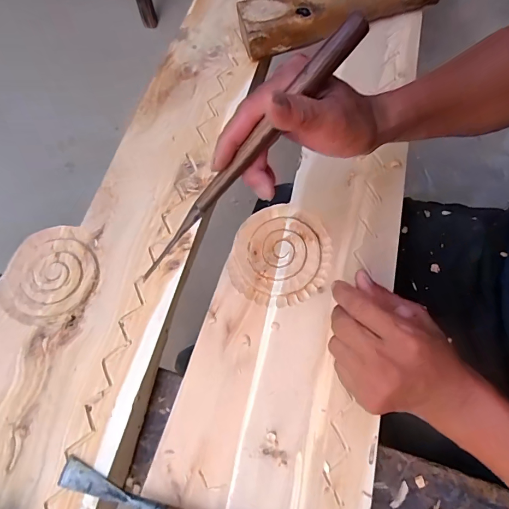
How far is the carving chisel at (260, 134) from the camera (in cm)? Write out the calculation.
Opposite edges: (360, 14), (145, 280)
Real span ≈ 25.8 cm
Span in the image = √((360 − 145)² + (280 − 14)²) = 342 px
Focal length ≈ 360 px
Distance from the camera = focal length × real span ÷ span in the image = 360 × 25.8 ÷ 342 = 27.2 cm
